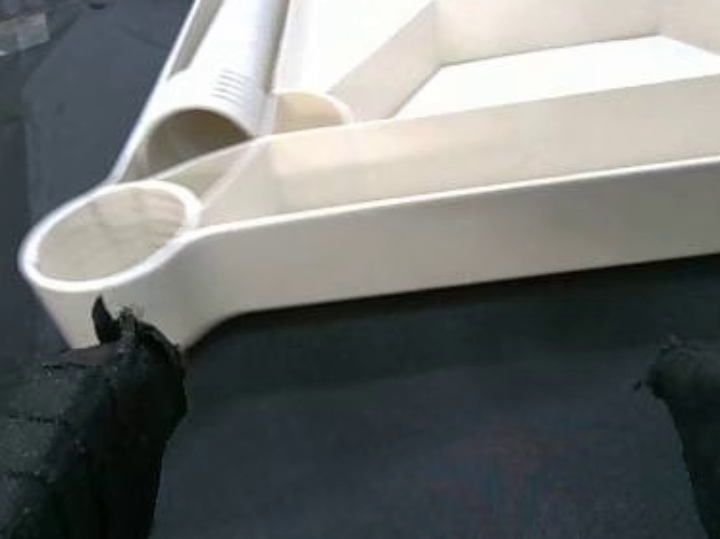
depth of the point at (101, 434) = 7.9 centimeters
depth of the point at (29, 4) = 58.0 centimeters
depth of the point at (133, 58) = 45.4 centimeters
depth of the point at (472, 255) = 23.4 centimeters
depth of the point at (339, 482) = 19.9 centimeters
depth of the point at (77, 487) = 7.3 centimeters
